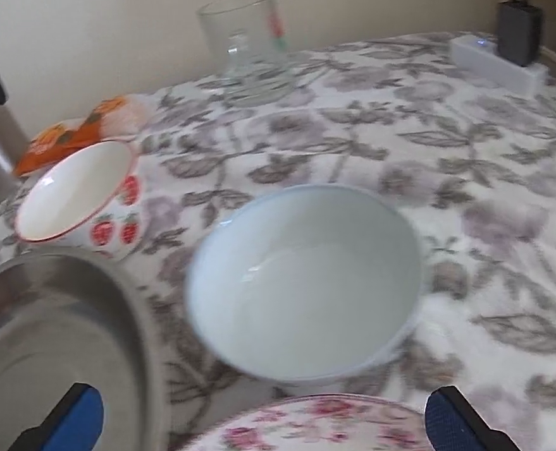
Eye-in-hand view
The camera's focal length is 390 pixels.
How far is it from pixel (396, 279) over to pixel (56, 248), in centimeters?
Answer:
21 cm
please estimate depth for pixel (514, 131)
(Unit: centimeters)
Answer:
30 cm
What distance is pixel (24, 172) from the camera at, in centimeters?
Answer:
40 cm
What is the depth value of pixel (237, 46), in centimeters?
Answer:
35 cm
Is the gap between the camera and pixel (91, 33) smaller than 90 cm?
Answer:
yes
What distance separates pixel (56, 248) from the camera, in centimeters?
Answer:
22 cm
